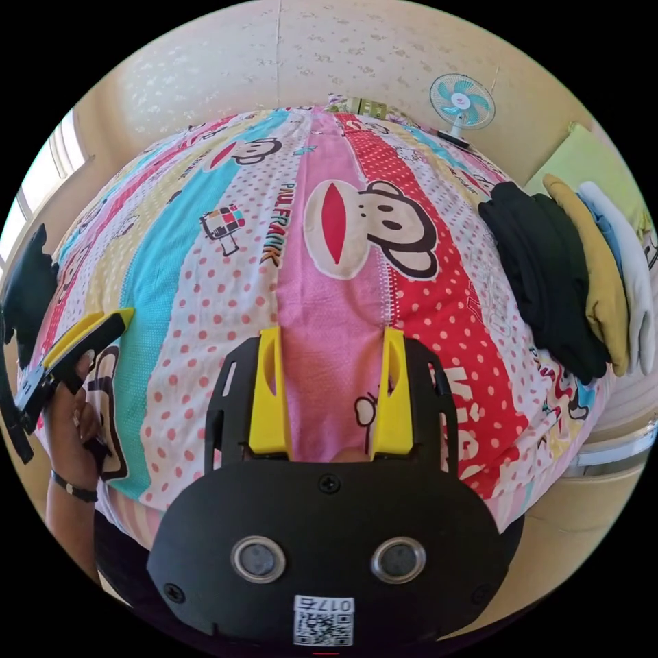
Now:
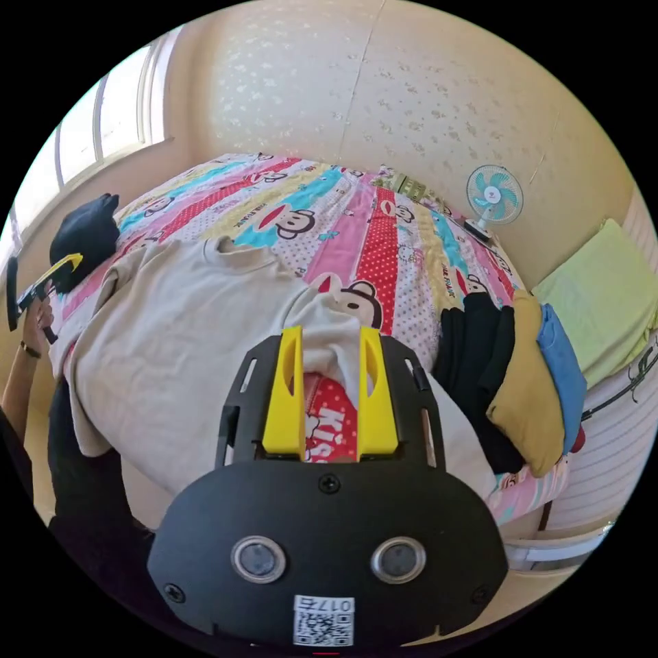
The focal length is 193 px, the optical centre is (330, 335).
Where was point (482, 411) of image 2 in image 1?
[582, 308]
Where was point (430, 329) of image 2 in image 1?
[480, 226]
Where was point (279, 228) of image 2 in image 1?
[238, 158]
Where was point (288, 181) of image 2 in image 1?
[231, 129]
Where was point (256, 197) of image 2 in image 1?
[198, 148]
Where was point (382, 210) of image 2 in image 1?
[351, 127]
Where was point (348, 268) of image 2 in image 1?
[351, 171]
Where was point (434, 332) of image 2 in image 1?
[485, 230]
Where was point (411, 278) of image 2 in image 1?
[430, 175]
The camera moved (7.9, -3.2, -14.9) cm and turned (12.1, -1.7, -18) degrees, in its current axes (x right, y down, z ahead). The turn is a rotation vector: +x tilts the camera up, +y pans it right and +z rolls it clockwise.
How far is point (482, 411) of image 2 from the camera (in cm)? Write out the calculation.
In image 1: (582, 308)
Lens distortion: too large to triangulate
Depth ≈ 24.2 cm
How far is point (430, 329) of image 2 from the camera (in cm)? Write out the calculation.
In image 1: (480, 226)
Lens distortion: too large to triangulate
Depth ≈ 41.4 cm
